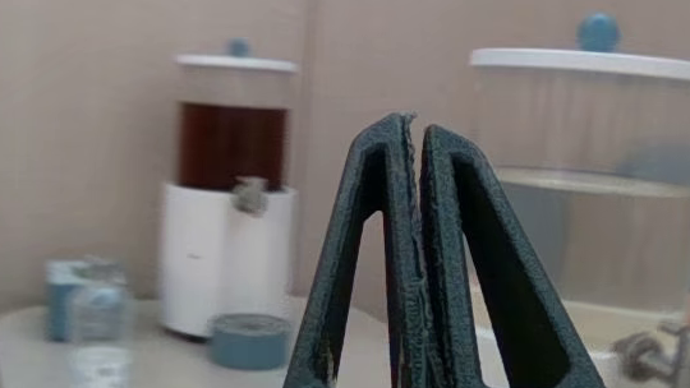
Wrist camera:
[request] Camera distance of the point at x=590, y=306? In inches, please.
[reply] 23.8 inches.
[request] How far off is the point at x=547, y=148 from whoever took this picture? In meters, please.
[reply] Somewhere near 0.615 meters.
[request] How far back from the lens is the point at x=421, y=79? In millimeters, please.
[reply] The depth is 1723 millimeters.
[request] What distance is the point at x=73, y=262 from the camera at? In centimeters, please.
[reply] Estimated at 146.1 centimeters.
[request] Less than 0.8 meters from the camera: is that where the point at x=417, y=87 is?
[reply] No
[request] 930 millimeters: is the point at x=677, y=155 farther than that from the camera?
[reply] No
